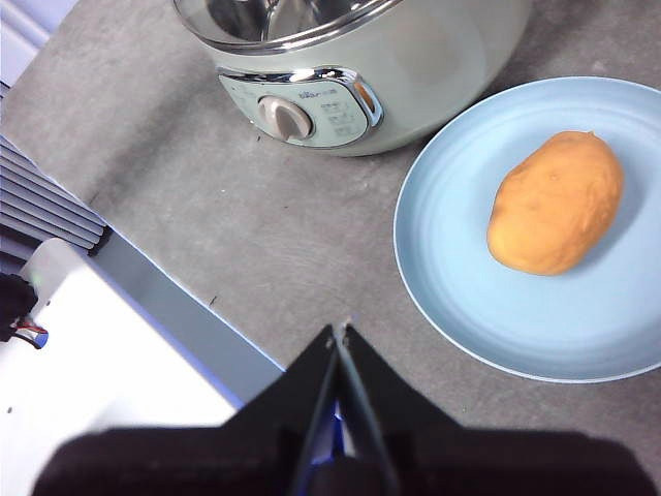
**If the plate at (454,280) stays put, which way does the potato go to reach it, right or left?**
Left.

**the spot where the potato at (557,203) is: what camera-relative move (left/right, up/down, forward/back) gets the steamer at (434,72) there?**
57 mm right, then 88 mm down, then 46 mm back.

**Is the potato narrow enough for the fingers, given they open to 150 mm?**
Yes.

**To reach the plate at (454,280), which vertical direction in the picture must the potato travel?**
Down.

